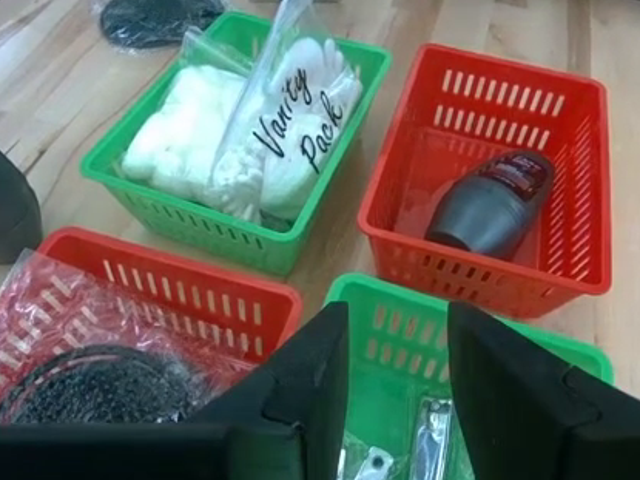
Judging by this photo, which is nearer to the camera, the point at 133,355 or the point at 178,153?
the point at 133,355

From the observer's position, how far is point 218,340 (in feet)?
0.788

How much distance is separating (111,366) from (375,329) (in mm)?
110

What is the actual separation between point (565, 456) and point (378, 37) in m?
0.395

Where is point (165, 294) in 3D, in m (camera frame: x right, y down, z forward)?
(-0.068, 0.024, 0.228)

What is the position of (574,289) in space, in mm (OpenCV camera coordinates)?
(109, 21, 205)

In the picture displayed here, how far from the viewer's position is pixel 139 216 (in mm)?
276

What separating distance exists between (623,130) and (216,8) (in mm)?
332

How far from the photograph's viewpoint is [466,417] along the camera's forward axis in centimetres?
9.0

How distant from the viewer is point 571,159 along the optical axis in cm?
28.4

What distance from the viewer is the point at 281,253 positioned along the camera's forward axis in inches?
9.41

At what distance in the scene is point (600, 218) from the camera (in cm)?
22.4

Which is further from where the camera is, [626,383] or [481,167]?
[481,167]

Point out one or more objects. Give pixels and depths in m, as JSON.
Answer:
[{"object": "dark mini bottle", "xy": [488, 209], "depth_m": 0.244}]

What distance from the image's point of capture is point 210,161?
9.92 inches

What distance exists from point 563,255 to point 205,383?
7.33 inches

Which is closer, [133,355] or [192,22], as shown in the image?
[133,355]

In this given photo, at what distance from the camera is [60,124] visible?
344 mm
